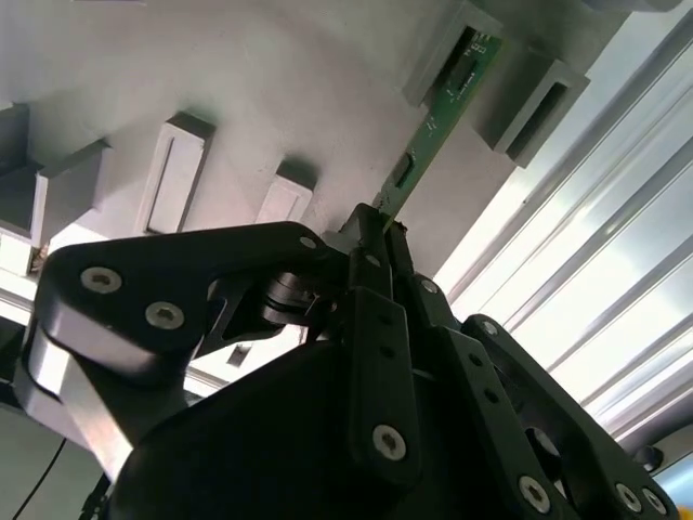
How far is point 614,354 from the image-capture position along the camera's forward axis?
0.24m

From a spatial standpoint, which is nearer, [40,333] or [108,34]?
[40,333]

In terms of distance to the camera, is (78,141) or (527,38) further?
(78,141)

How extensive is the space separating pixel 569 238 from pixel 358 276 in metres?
0.14

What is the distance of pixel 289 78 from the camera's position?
0.534 feet

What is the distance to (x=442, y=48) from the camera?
0.14m

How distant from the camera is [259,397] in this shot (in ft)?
0.23

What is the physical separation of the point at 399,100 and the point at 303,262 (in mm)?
89

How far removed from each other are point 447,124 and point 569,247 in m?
0.11

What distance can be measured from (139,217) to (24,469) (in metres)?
1.92

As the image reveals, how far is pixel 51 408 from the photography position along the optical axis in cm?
7.4

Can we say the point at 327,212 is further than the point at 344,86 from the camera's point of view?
Yes

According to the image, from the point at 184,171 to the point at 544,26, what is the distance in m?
0.15

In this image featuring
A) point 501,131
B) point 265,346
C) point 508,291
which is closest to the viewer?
point 501,131

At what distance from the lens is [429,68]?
0.14 metres

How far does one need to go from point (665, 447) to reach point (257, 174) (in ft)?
0.92

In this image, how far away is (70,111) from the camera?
174 mm

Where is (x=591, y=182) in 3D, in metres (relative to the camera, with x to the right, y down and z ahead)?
(0.109, -0.033, 0.188)

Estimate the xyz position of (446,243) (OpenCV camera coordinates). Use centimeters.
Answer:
(4.7, -0.7, 19.8)

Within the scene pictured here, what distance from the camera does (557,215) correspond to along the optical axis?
0.20 meters

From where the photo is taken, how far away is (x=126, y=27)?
0.511 ft

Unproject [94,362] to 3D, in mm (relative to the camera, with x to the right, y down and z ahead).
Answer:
(-40, 17, 67)

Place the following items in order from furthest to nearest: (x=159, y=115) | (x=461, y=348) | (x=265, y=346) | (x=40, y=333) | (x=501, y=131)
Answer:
(x=265, y=346), (x=159, y=115), (x=501, y=131), (x=461, y=348), (x=40, y=333)
